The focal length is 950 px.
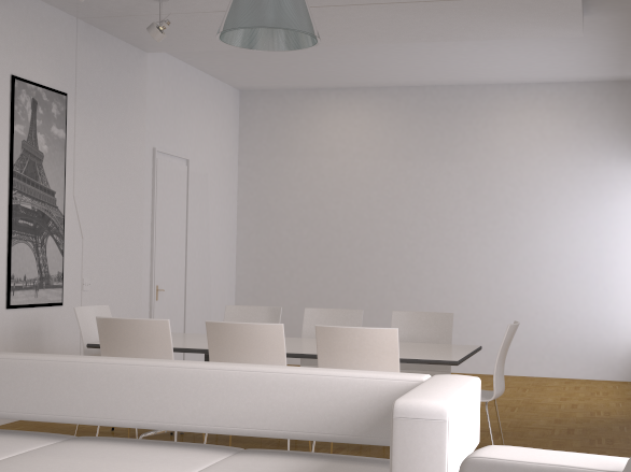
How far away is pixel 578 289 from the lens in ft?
36.5

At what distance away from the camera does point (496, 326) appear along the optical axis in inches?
448

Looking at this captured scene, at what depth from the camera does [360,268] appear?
1187cm

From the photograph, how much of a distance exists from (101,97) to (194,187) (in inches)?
99.7

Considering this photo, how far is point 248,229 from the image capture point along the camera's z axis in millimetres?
12314

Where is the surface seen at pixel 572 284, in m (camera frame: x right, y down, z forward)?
(3.02, 0.57, 11.14)

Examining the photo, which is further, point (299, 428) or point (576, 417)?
point (576, 417)

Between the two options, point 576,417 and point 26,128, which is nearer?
point 26,128

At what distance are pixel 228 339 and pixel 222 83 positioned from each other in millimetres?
6861

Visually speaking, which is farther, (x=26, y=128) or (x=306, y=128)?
(x=306, y=128)

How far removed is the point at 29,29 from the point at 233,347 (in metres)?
3.55

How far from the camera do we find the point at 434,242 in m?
11.6

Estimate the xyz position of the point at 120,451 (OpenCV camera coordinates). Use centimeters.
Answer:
(-75, 83, 366)

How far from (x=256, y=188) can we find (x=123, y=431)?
5.68 m

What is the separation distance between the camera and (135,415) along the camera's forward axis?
378 cm

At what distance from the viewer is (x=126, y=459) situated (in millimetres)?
3496

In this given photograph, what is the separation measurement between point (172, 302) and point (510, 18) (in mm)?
4811

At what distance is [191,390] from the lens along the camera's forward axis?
3.74 meters

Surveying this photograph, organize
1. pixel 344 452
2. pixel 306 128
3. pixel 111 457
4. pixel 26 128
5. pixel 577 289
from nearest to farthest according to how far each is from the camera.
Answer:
pixel 111 457, pixel 344 452, pixel 26 128, pixel 577 289, pixel 306 128

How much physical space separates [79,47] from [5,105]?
1.22m

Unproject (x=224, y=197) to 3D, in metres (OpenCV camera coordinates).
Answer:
(-1.13, -0.48, 11.95)

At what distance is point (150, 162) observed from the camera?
32.7 feet

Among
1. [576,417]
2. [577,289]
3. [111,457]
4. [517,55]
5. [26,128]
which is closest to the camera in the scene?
[111,457]
